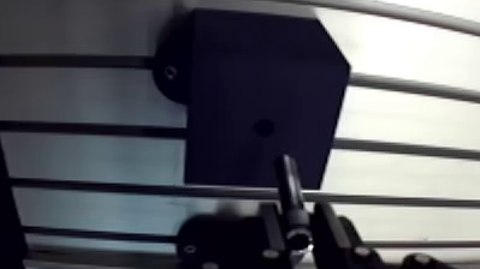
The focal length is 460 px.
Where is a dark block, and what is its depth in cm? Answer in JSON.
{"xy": [264, 96], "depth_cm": 21.2}
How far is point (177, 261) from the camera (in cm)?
38.1
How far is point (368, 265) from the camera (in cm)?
12.8
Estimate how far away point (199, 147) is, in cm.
22.8
